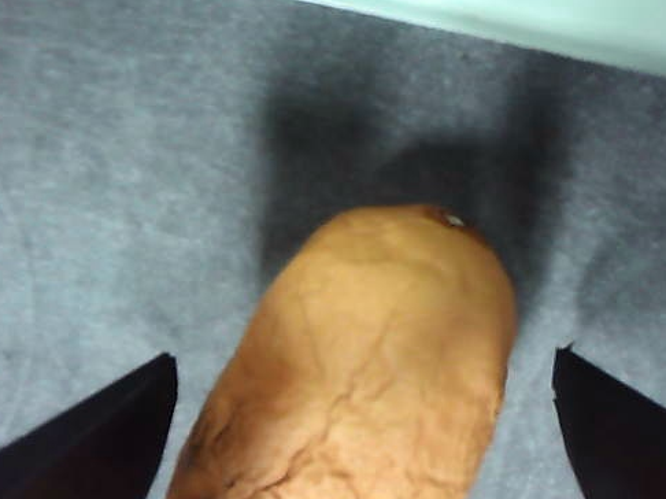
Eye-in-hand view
Q: Give me the fingertip distance to the orange-brown potato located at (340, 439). Report lengths in millimeters. A rough figure will do.
A: 24 mm.
